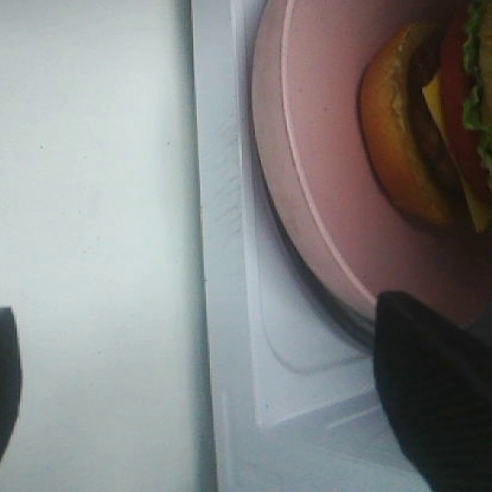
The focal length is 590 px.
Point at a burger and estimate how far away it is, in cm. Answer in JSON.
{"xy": [466, 95], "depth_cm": 25.7}
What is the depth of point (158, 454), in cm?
27.4
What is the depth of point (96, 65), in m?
0.270
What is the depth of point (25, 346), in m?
0.237
